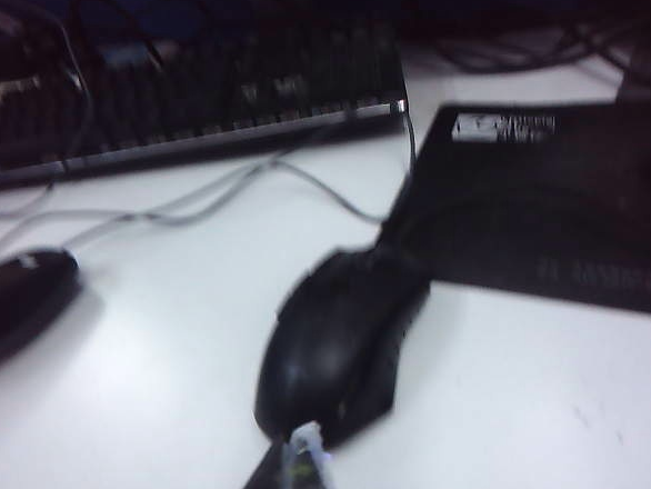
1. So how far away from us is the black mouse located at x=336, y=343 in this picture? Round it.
22 cm
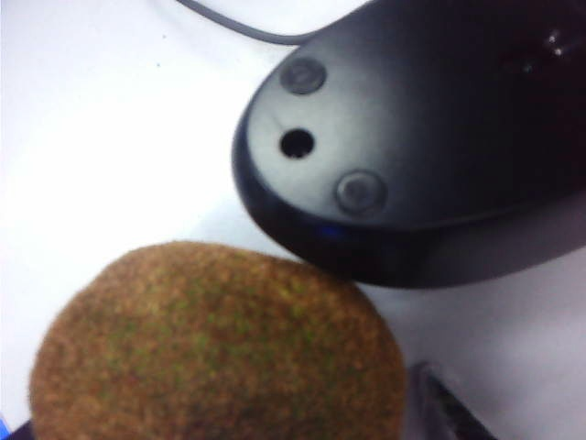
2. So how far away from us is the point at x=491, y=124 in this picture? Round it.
7 cm
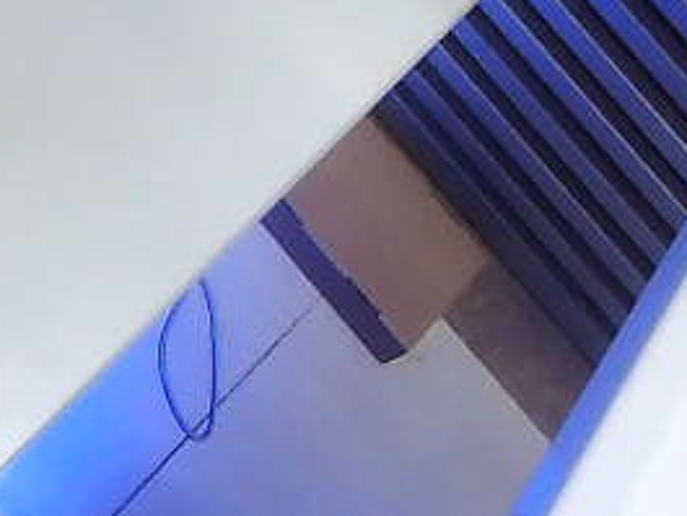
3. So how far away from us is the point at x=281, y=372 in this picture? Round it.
118 cm
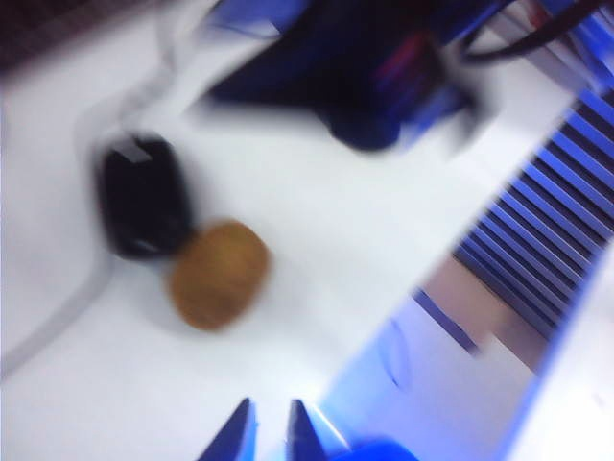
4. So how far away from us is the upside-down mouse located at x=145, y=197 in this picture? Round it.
28 cm
